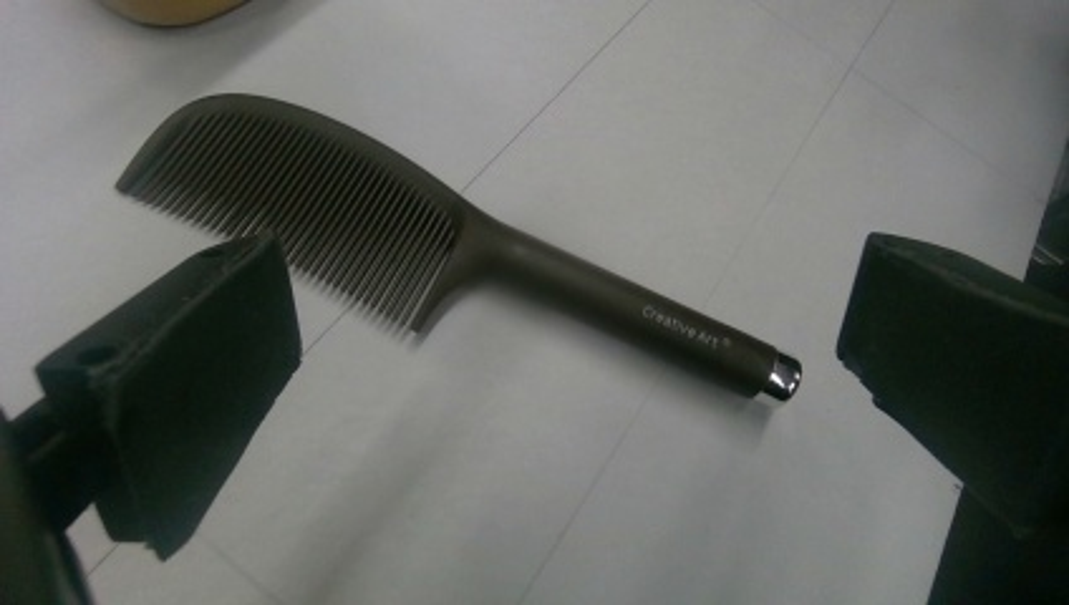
- How long is the long handle in reality (cm)? Answer in JSON.
- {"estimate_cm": 10.0}
- Tell me how wide the long handle is. (in cm) Answer in JSON.
- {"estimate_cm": 1.6}
- Tell me how far it is between the long handle located at (x=591, y=293) and the comb located at (x=250, y=167). (in cm) Answer in JSON.
- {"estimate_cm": 11.7}
- For this image, determine the depth of the long handle. (in cm) Answer in JSON.
- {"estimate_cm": 16.8}
